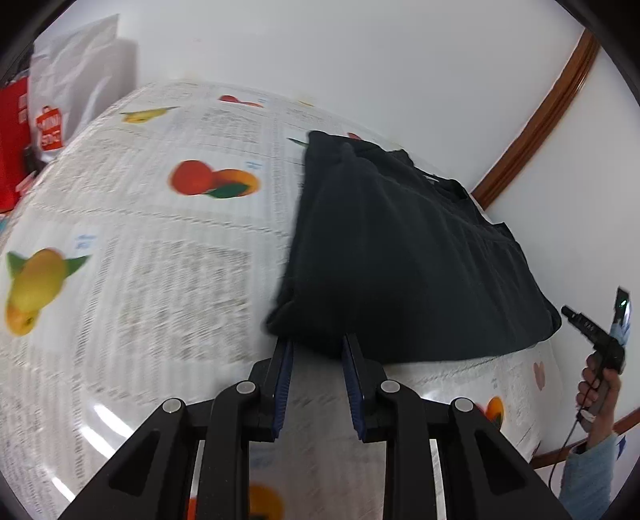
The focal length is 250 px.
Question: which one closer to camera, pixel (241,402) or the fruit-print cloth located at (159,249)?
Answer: pixel (241,402)

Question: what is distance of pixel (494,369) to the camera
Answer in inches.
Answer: about 7.9 in

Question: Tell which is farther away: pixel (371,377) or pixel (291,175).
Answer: pixel (291,175)

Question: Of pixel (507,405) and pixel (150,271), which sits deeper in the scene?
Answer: pixel (507,405)

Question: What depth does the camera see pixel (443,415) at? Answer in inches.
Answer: about 2.5 in

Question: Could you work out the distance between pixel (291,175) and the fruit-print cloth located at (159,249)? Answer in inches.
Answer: about 6.0 in

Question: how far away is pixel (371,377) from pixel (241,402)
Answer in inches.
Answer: about 1.8 in

